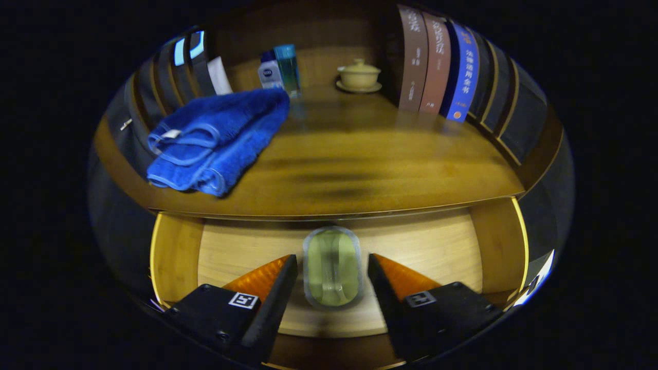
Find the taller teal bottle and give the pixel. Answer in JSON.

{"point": [288, 69]}

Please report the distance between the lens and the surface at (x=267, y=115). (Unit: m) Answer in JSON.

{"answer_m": 0.178}

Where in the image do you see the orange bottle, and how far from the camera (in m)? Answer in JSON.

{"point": null, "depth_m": null}

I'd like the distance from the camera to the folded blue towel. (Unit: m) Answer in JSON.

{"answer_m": 0.119}

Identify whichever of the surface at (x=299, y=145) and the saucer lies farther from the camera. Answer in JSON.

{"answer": "saucer"}

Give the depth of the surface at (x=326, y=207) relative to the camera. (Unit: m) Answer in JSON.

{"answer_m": 0.125}

